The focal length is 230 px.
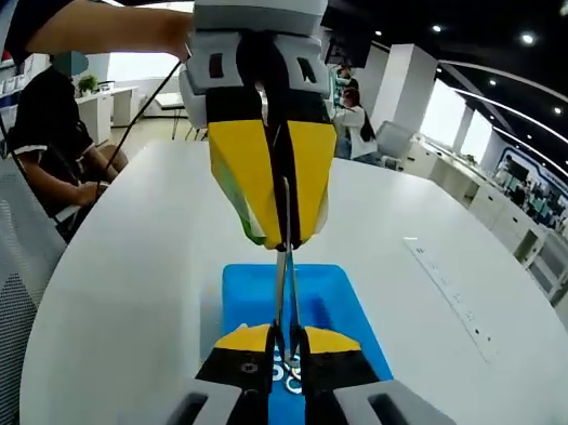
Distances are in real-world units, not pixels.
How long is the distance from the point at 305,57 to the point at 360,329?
8.33 inches

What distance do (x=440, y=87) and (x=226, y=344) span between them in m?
5.642

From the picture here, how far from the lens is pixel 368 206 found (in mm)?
498

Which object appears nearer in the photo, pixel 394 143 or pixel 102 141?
pixel 394 143

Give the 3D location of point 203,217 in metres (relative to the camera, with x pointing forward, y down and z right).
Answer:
(0.337, 0.007, -0.123)

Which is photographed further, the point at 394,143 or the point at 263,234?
the point at 394,143

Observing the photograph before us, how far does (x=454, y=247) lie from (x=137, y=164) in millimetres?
772

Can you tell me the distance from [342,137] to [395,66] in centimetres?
269.2

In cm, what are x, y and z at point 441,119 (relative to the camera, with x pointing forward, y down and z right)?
(391.2, -214.2, 349.3)

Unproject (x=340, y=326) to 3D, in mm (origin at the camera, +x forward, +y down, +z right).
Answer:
(204, 113, 56)

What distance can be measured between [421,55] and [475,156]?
2.838 m

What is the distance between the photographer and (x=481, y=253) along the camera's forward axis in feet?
1.470

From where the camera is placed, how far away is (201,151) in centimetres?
56.8

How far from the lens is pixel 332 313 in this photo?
22.1cm

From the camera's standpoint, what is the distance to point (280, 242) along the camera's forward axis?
0.077m

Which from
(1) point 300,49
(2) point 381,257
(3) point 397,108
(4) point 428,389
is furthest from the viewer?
(3) point 397,108

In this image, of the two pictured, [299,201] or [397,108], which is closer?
[299,201]

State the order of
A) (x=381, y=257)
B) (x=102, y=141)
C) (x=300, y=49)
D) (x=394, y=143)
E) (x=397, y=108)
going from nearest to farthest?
(x=300, y=49) < (x=381, y=257) < (x=394, y=143) < (x=102, y=141) < (x=397, y=108)

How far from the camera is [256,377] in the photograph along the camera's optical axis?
62 mm

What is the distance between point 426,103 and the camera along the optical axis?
339.4 centimetres

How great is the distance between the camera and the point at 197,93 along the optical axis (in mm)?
86

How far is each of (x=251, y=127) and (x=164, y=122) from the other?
4318 millimetres

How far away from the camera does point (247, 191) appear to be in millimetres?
78
